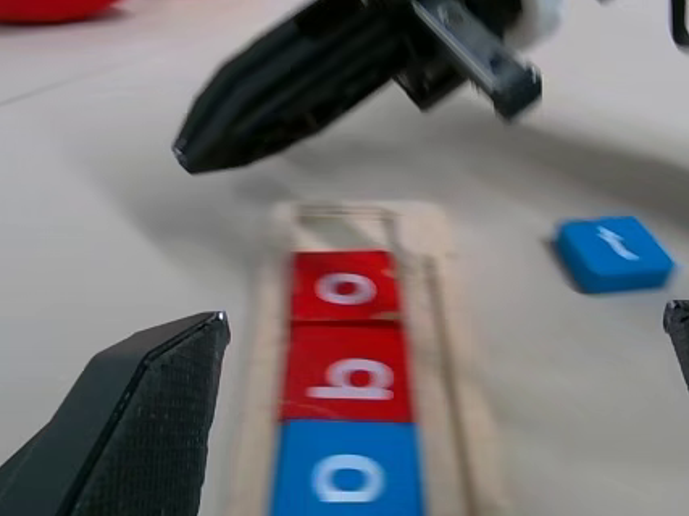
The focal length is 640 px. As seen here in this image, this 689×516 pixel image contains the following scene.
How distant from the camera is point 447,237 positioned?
223 millimetres

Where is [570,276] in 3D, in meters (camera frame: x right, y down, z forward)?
(0.076, 0.006, 0.208)

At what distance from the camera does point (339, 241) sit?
0.722ft

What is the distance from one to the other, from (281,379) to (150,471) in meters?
0.092

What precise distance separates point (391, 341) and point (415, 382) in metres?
0.016

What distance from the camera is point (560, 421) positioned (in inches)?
6.27

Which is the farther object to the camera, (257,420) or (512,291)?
(512,291)

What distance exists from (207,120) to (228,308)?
5.7 centimetres

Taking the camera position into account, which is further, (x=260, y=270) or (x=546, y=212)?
(x=546, y=212)

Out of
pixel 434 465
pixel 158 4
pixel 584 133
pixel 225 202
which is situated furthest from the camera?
pixel 158 4

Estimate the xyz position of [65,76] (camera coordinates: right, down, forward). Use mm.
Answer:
(-137, -89, 329)

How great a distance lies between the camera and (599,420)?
0.523ft

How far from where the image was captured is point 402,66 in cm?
20.0

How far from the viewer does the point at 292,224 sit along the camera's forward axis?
227 millimetres

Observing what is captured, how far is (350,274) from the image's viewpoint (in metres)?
0.201

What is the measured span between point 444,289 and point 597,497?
0.079 m

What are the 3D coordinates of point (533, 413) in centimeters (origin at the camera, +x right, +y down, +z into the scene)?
(4.9, 4.1, 16.1)

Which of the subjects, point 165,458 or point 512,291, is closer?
point 165,458

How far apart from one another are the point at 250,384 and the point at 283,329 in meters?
0.022

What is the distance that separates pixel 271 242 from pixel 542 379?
100mm

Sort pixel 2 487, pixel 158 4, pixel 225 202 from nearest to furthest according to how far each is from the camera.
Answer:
pixel 2 487
pixel 225 202
pixel 158 4

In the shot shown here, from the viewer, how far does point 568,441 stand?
6.06 inches

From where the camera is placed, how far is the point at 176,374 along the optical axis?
8.4 centimetres
